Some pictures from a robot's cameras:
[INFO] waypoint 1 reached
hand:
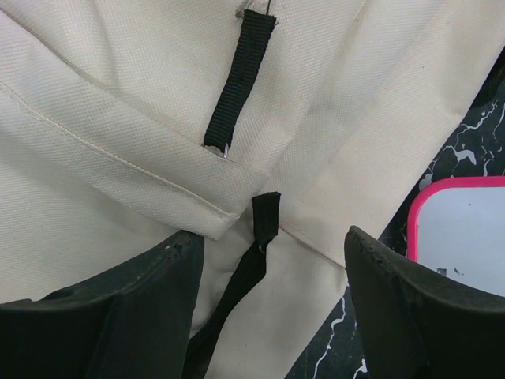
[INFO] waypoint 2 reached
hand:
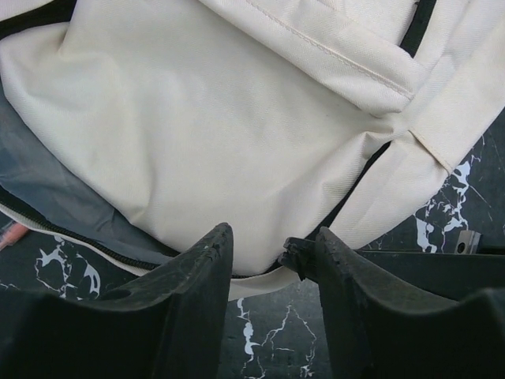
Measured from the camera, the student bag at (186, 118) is 251mm away.
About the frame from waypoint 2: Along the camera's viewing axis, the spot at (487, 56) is 234mm out.
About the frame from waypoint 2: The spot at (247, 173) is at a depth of 240mm.
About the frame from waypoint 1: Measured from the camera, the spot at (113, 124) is 118mm away.
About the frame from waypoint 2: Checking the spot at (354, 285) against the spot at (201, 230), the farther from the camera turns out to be the spot at (201, 230).
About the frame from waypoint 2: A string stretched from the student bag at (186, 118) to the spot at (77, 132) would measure 71mm.
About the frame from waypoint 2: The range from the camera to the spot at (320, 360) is 306mm.
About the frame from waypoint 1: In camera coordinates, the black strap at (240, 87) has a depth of 123mm.
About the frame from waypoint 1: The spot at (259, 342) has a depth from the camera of 171mm.
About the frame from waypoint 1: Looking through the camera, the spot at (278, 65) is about 123mm away.
